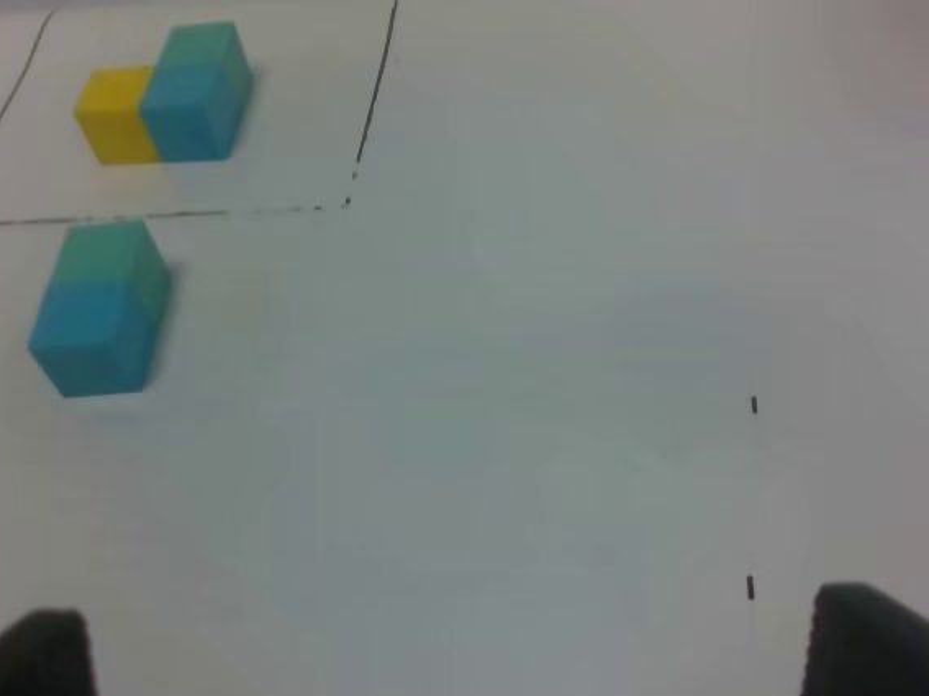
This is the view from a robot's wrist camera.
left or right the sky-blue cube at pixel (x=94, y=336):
left
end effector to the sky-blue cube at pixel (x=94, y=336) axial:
0.34 meters
